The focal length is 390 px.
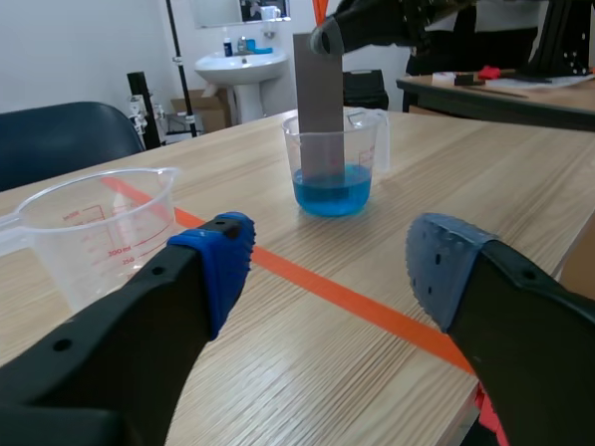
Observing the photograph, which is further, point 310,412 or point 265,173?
point 265,173

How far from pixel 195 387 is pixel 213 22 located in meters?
2.75

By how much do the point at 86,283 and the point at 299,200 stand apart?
21.8 cm

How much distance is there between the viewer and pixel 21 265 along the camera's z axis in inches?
13.34

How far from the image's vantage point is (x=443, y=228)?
117 millimetres

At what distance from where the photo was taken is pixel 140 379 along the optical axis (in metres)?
0.08

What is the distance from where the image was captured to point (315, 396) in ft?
0.65

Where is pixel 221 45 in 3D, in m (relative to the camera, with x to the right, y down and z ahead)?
(-0.497, -1.167, 2.592)

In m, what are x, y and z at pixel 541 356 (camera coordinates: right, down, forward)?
(0.051, 0.028, 0.081)

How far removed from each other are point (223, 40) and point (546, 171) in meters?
2.53

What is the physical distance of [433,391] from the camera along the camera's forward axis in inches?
7.67

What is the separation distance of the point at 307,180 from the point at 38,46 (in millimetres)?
2158

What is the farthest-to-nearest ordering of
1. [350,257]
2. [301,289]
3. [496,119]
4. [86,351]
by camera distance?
[496,119], [350,257], [301,289], [86,351]

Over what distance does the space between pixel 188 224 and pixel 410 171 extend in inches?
10.76

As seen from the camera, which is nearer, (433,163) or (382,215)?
(382,215)

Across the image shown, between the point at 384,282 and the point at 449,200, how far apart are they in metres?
0.17

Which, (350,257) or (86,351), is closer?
(86,351)

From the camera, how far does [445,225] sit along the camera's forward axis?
4.66 inches

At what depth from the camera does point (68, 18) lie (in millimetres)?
1976

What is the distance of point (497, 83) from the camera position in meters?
0.92

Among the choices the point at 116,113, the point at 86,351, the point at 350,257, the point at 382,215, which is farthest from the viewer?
the point at 116,113

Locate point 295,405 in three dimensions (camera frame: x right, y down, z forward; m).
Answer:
(-0.001, 0.092, 0.194)

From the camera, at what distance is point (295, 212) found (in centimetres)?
40.2
